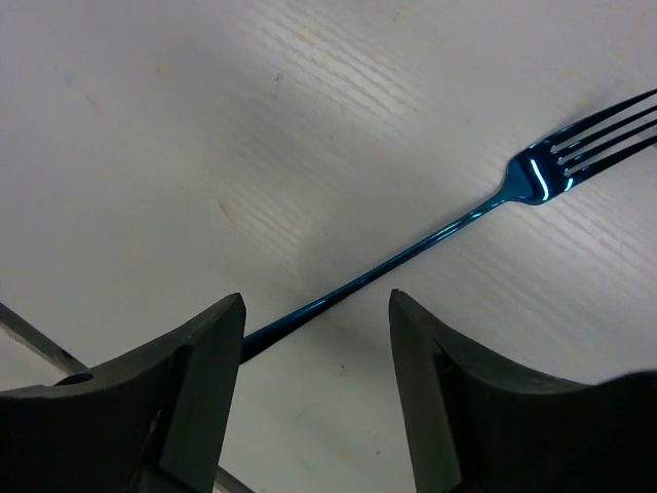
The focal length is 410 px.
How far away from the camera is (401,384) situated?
13.2cm

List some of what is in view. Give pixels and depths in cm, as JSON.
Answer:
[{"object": "blue fork", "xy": [411, 252], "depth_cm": 18.2}]

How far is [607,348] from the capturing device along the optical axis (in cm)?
17.9

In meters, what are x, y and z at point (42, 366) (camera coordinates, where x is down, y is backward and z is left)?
(0.066, -0.227, 0.163)

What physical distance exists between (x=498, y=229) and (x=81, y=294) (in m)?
0.213

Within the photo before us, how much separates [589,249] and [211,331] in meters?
0.158

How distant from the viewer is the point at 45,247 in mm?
213

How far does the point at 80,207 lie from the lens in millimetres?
206

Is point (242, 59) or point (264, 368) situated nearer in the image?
point (242, 59)

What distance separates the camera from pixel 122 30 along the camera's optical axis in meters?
0.185

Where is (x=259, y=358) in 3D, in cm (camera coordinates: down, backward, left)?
(5.6, -20.6, 3.6)

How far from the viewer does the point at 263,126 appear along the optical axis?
0.606ft

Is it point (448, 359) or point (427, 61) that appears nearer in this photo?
point (448, 359)

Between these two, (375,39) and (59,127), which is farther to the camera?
(59,127)

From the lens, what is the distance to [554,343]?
18.2cm

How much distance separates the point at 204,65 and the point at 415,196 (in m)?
0.112

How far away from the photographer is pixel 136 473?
0.070 metres

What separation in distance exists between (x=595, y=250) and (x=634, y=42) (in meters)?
0.082
